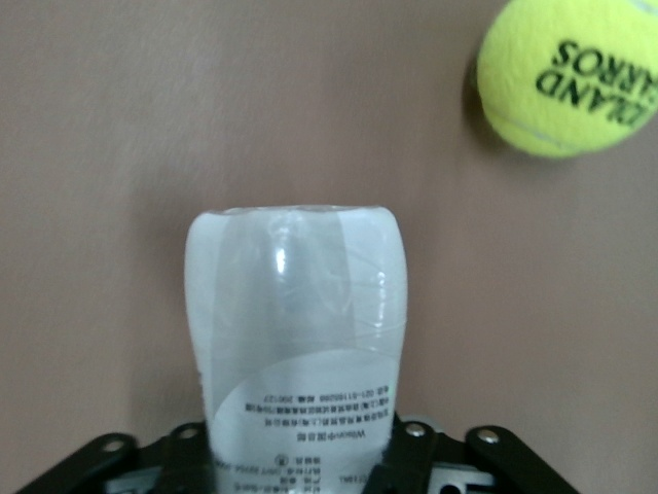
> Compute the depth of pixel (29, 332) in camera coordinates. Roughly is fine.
154 mm
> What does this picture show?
A black gripper holds a white item in clear wrapping with printed text, above a plain brownish surface with a yellow-green ball in the upper right corner.
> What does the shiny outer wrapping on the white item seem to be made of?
It seems to be made of clear plastic film.
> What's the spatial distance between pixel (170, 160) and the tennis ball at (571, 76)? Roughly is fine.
149 mm
